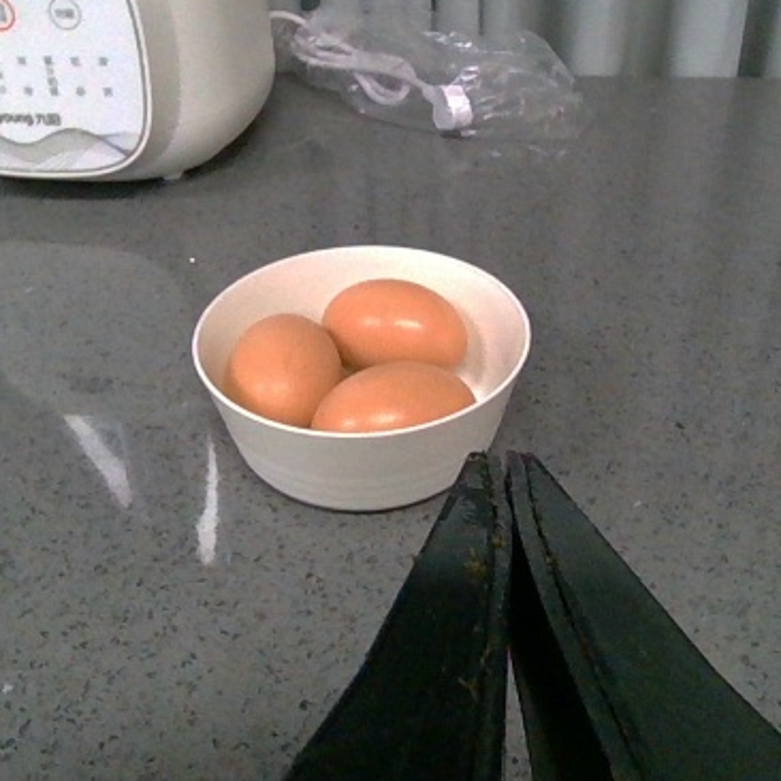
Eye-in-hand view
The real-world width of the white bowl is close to 4.3 in.
